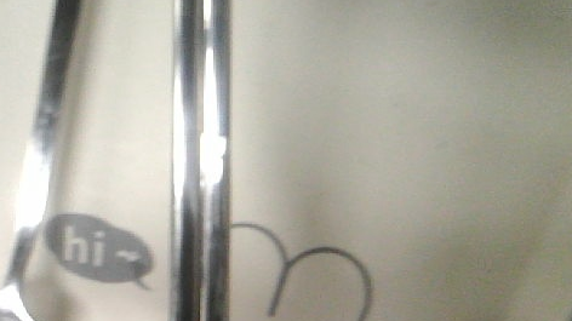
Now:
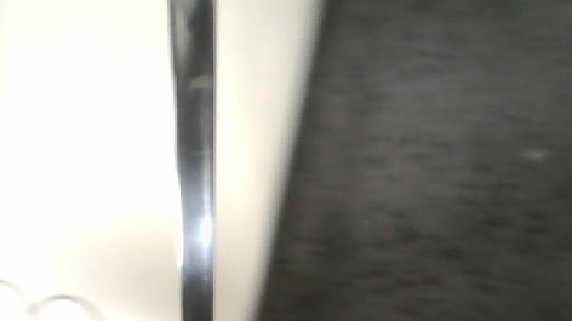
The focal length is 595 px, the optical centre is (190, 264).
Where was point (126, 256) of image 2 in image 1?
[415, 209]
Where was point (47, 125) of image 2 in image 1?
[350, 50]
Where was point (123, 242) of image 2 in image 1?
[413, 193]
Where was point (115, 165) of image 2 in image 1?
[424, 102]
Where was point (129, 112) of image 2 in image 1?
[454, 40]
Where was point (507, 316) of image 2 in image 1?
out of view
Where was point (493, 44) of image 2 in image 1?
out of view
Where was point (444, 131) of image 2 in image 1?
out of view
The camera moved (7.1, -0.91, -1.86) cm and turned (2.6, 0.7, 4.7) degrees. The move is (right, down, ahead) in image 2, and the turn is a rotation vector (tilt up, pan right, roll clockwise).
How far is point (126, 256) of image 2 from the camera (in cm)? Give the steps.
In image 1: (415, 209)
Lens distortion: small
With the camera's turn undone = (415, 209) rotated by (-2.6, -0.7, -4.7) degrees = (402, 219)
Shift in x = 402 − 126 = 276 px
Pixels from centre = 402 − 190 = 212 px
Depth = (focal length × move right − pixels from centre × move ahead) ÷ shift = (595 × 7.1 − 212 × (-1.86)) ÷ 276 = (4224.5 − (-394.32)) ÷ 276 = 4618.82 ÷ 276 = 16.7 cm
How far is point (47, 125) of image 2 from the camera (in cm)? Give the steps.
In image 1: (350, 50)
Lens distortion: small
With the camera's turn undone = (350, 50) rotated by (-2.6, -0.7, -4.7) degrees = (323, 69)
Shift in x = 323 − 47 = 276 px
Pixels from centre = 323 − 190 = 133 px
Depth = (focal length × move right − pixels from centre × move ahead) ÷ shift = (595 × 7.1 − 133 × (-1.86)) ÷ 276 = (4224.5 − (-247.38)) ÷ 276 = 4471.88 ÷ 276 = 16.2 cm
